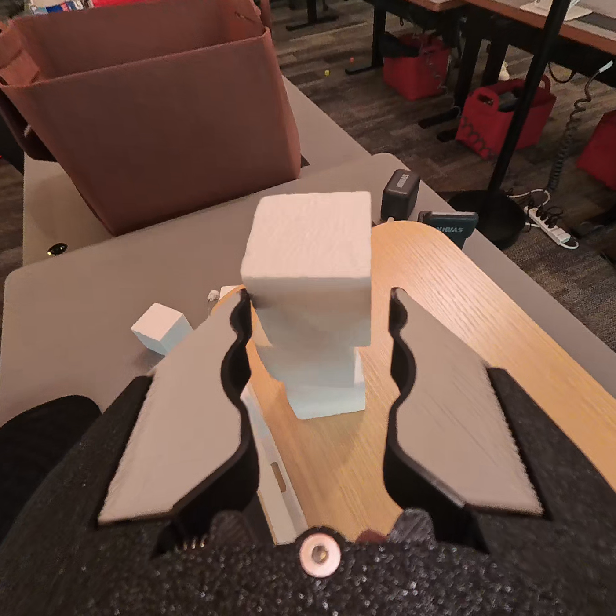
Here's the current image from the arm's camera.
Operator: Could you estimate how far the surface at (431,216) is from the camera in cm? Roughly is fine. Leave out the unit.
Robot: 51
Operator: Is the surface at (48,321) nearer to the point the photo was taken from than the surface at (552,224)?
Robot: yes
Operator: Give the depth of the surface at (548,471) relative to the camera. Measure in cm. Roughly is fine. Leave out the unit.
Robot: 6
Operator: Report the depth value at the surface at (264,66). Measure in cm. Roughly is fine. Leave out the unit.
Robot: 60
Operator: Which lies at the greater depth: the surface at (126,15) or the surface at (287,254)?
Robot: surface at (126,15)
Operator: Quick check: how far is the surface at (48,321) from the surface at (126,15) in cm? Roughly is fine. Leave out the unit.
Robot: 62
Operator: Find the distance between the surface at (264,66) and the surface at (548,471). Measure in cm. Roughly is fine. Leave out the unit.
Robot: 69
